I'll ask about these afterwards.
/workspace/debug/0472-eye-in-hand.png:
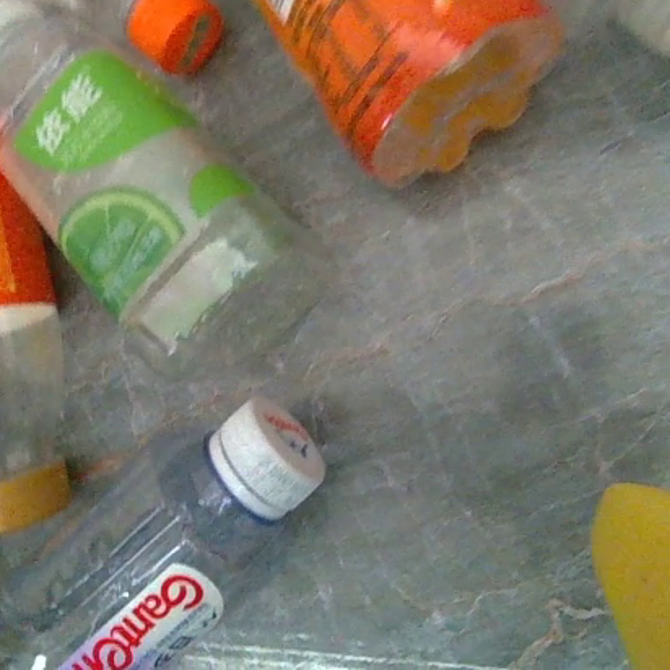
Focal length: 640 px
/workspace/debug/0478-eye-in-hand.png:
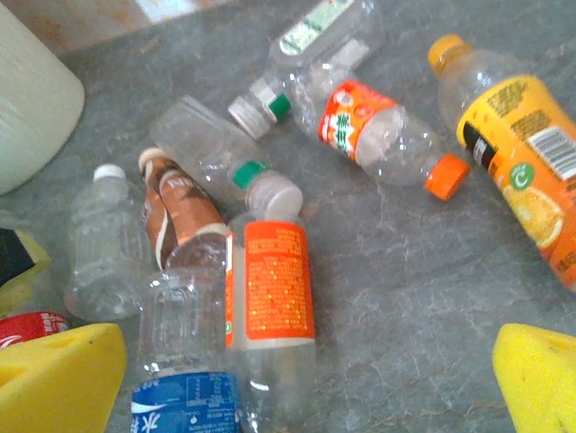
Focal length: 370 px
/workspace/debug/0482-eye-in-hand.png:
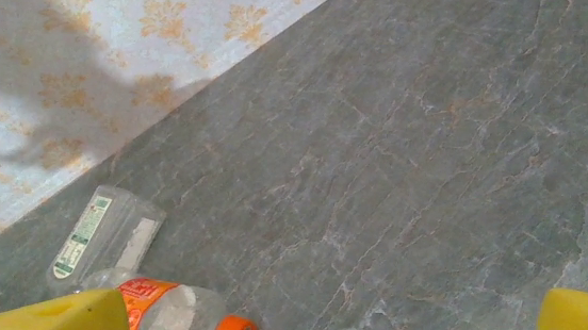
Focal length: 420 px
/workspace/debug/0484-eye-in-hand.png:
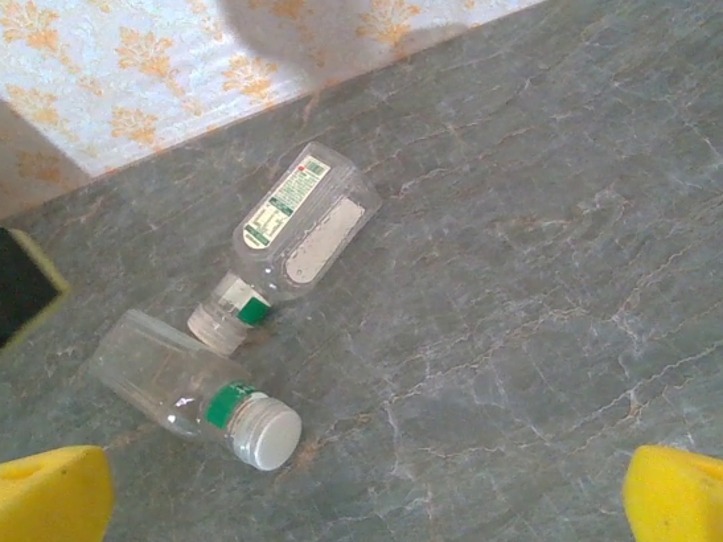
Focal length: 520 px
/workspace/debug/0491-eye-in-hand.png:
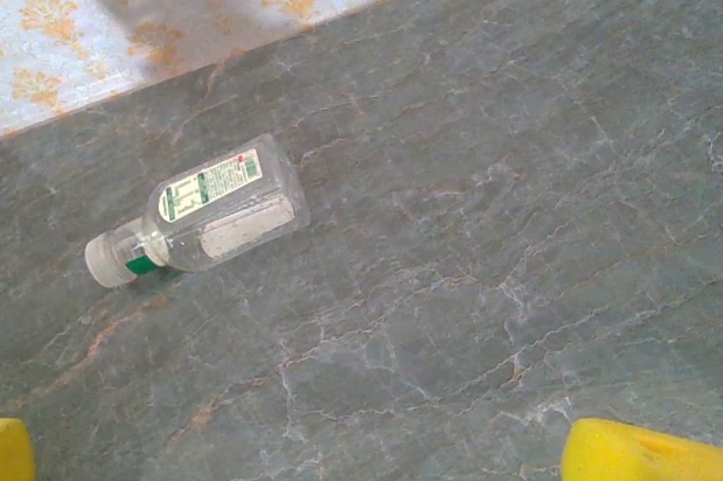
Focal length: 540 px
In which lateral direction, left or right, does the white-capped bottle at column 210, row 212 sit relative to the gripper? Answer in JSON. {"answer": "left"}
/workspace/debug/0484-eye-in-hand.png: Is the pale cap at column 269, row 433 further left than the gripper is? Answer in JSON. {"answer": true}
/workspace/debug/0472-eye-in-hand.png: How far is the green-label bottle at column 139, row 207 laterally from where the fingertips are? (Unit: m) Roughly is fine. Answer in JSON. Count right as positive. {"right_m": -0.04}
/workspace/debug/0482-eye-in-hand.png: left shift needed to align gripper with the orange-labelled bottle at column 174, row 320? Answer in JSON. {"answer": true}
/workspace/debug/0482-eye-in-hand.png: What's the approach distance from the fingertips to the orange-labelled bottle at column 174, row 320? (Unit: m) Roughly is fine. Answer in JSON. {"answer_m": 0.15}
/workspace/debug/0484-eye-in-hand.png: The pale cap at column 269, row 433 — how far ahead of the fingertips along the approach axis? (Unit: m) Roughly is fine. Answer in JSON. {"answer_m": 0.16}
